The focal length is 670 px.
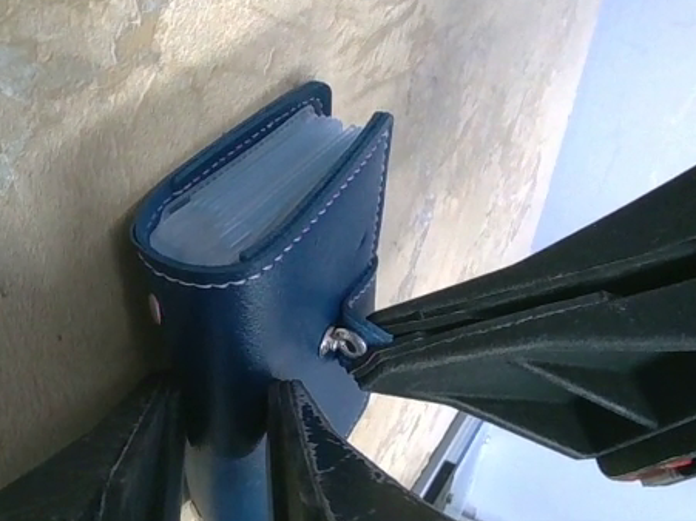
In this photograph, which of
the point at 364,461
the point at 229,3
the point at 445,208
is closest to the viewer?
the point at 364,461

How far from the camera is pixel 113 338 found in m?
0.130

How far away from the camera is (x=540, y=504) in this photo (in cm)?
84.6

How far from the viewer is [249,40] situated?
0.461ft

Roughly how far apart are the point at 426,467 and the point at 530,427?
1.296 feet

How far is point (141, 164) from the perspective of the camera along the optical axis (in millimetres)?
122

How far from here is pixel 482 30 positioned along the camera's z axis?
28.8 cm

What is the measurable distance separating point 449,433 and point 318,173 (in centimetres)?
50.5

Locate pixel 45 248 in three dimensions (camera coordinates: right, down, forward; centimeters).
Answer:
(-5.1, -0.2, 10.6)

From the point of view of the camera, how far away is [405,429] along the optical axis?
16.97 inches

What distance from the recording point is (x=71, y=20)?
97 millimetres

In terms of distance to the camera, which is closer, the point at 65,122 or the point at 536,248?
the point at 65,122

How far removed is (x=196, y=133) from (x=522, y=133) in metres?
0.339

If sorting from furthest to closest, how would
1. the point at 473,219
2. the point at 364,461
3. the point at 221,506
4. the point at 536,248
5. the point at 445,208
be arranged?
1. the point at 536,248
2. the point at 473,219
3. the point at 445,208
4. the point at 221,506
5. the point at 364,461

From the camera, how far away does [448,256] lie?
37.4 centimetres

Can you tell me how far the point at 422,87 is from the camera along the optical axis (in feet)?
0.808

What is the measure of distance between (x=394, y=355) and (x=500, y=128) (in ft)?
0.813

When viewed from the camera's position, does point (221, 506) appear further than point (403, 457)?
No

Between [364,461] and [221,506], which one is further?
[221,506]

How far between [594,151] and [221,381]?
1.902 ft

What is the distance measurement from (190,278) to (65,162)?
28 millimetres

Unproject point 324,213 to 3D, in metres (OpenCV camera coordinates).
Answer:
(-0.005, -0.009, 0.130)

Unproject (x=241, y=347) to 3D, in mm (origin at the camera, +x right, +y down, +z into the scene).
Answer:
(-20, 16, 121)
